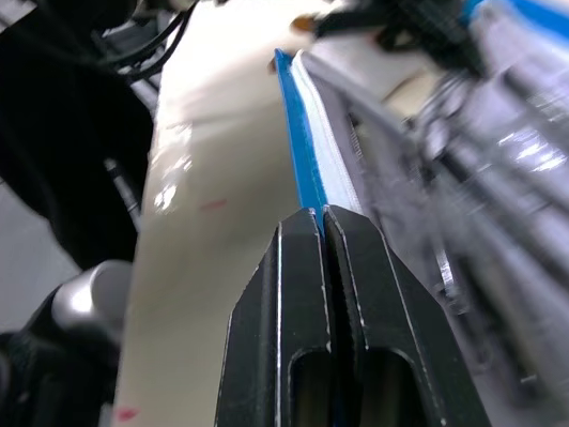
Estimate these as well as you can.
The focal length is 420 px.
Can you tell how far the spot at pixel [184, 132] is from the camera?
A: 701mm
B: 149mm
C: 69mm
D: 324mm
D
Find the distance between the spot at pixel [441, 115] and the camera.
A: 192mm
B: 100mm
A
Measured from the camera, is the spot at pixel [36, 409] farther than the spot at pixel [445, 319]?
A: No
B: Yes
B
Who's closer to the camera, the spot at pixel [151, 6] or the spot at pixel [523, 219]?
A: the spot at pixel [151, 6]
B: the spot at pixel [523, 219]
B
What depth does the camera see the spot at pixel [39, 370] at?
A: 146mm
B: 316mm
C: 685mm
D: 67mm
B
Distance between the spot at pixel [184, 132] and the spot at pixel [445, 319] please
A: 827mm
B: 290mm
C: 583mm
D: 411mm
B
Please determine how far apart the spot at pixel [39, 370] and the spot at pixel [36, 409] are.
A: 13mm
B: 28mm
C: 58mm
D: 122mm
B
